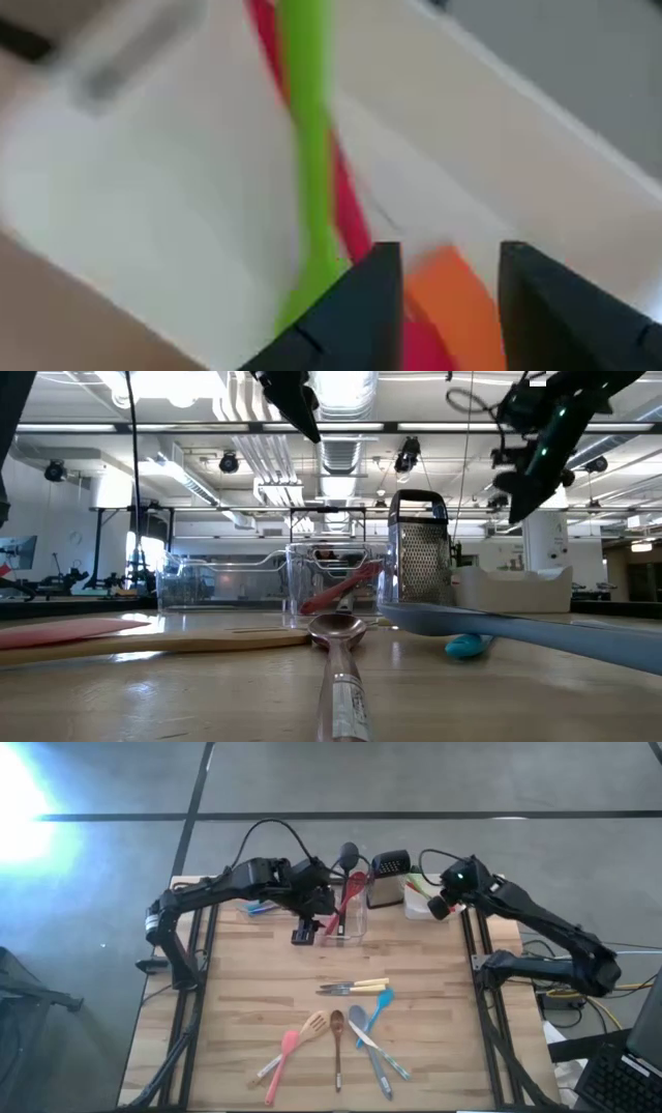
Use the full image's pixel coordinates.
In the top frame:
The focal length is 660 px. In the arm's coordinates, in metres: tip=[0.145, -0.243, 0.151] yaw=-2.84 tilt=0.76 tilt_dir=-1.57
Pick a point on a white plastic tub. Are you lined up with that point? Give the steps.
White plastic tub: pixel (568, 200)
Where the gripper would land if lowered straight down: (313, 353)
Error right in the picture: about 0.086 m
Error up in the picture: about 0.054 m
Picture right, in the arm's axes = (cos(yaw), sin(yaw)) = (cos(-2.84), sin(-2.84)) = (-0.955, -0.297)
Picture up, in the arm's axes = (-sin(yaw), cos(yaw)) = (0.297, -0.955)
Move = error right * picture right + error up * picture up = 0.086 * (-0.955, -0.297) + 0.054 * (0.297, -0.955) = (-0.066, -0.077) m
Target = tip + move = (0.145, -0.243) + (-0.066, -0.077) = (0.079, -0.320) m
Length of the move = sqrt((-0.066)^2 + (-0.077)^2) = 0.101 m
Lined up (within 0.02 m)? 0.101 >= 0.02, so no
